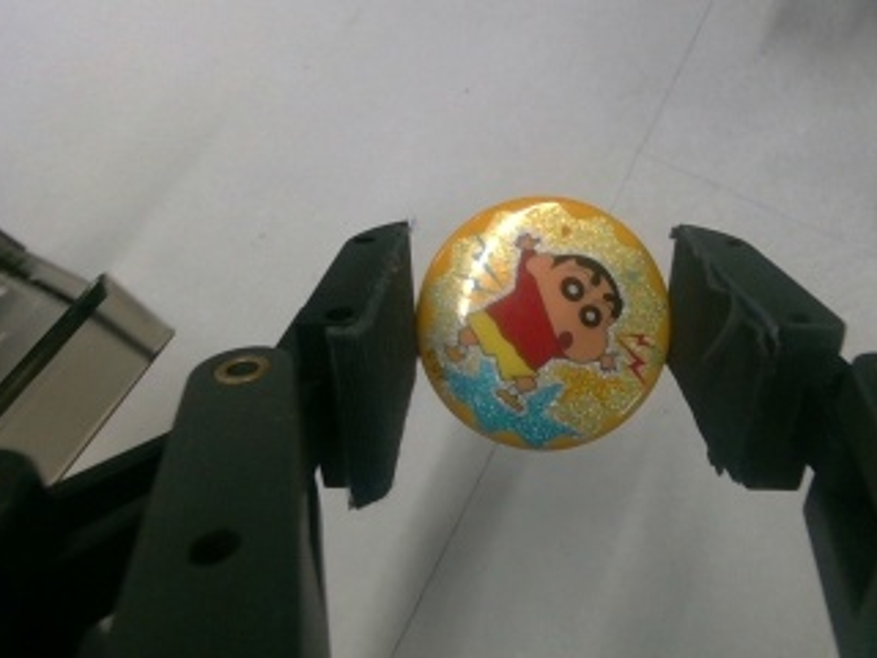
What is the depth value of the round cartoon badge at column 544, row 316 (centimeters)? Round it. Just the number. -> 9
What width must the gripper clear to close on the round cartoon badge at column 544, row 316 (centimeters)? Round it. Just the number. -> 4
